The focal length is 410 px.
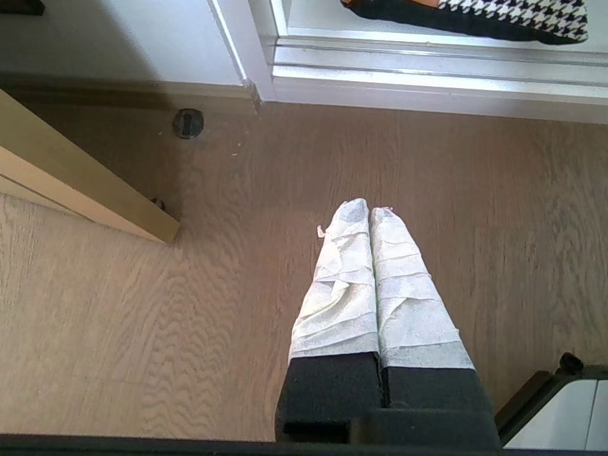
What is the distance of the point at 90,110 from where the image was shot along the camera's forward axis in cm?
86.2

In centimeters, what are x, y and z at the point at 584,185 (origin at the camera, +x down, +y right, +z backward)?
(-7.7, 51.4, -72.6)

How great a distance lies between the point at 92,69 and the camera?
765 millimetres

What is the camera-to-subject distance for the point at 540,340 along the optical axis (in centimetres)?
66.2

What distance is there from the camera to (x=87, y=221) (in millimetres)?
795

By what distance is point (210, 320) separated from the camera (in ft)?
2.388

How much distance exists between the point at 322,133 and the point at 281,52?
16.6cm

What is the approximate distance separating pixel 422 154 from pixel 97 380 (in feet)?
2.319

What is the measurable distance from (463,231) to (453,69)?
29.3cm

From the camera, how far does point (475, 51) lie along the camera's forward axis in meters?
0.742

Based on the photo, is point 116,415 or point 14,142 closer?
point 14,142

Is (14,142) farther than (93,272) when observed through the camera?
No

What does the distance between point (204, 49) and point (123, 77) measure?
19.5 centimetres

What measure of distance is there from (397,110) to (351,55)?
0.448 feet

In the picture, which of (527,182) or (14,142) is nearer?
(14,142)

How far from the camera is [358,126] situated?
80.0 centimetres

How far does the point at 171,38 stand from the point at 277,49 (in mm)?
201

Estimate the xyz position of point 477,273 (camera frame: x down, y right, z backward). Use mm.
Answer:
(79, 303, -703)

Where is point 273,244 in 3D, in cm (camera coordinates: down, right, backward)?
(3.0, -5.5, -75.2)

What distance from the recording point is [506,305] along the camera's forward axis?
0.683 meters

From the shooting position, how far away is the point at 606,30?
0.721 m
